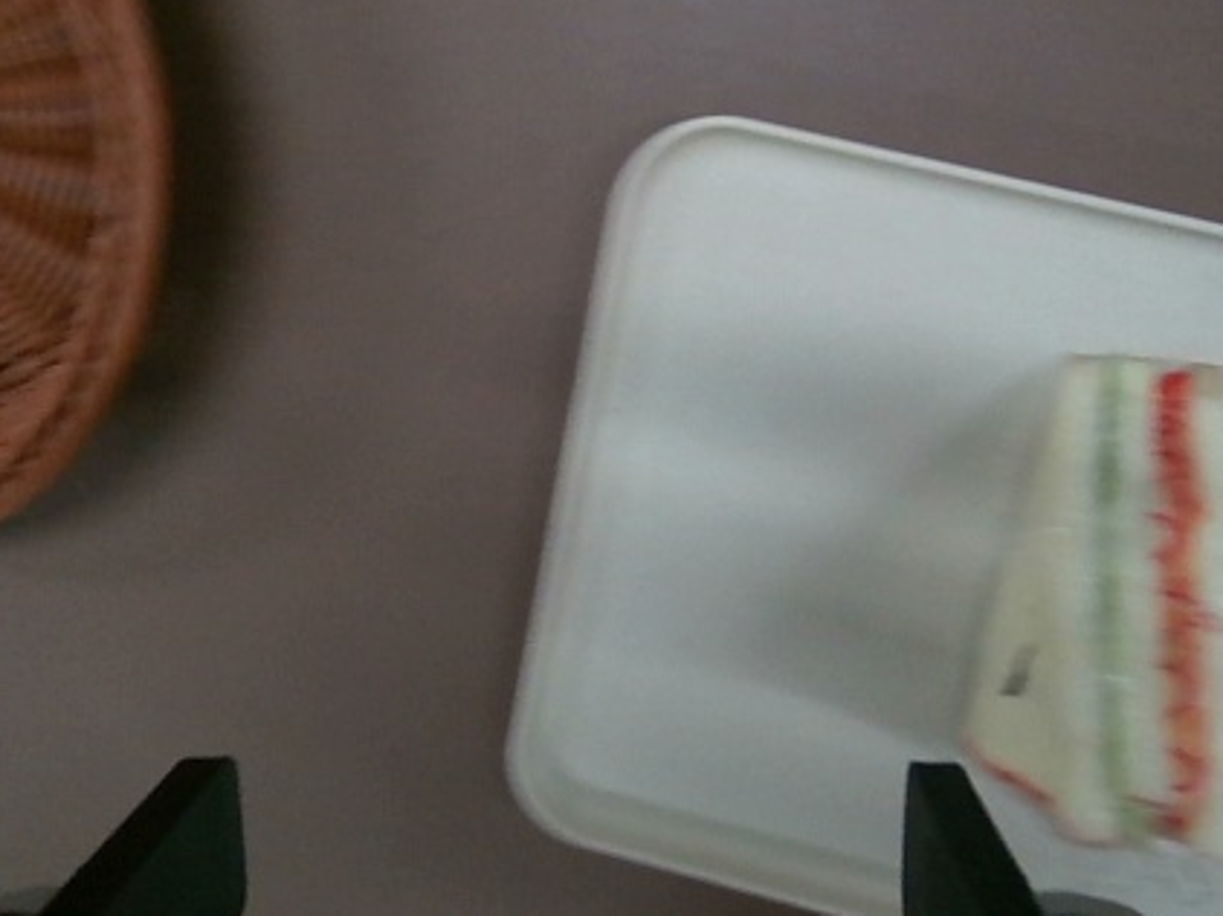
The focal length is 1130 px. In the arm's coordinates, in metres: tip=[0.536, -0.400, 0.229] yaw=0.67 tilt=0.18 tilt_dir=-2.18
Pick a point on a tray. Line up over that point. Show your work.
Tray: at (746, 572)
Spot straight below the gripper: (735, 430)
Error right in the picture ≈ 0.004 m
Error up in the picture ≈ -0.052 m
Picture right, in the arm's axes = (cos(yaw), sin(yaw)) = (cos(0.67), sin(0.67)) = (0.784, 0.621)
Picture up, in the arm's axes = (-sin(yaw), cos(yaw)) = (-0.621, 0.784)
Move = error right × picture right + error up × picture up = 0.004 × (0.784, 0.621) + (-0.052) × (-0.621, 0.784) = (0.035, -0.038) m
Goal = tip + move = (0.536, -0.400) + (0.035, -0.038) = (0.571, -0.438) m
Length of the move = √(0.035² + (-0.038)²) = 0.052 m
Already lined up (within 0.02 m)? 0.052 ≥ 0.02, so no
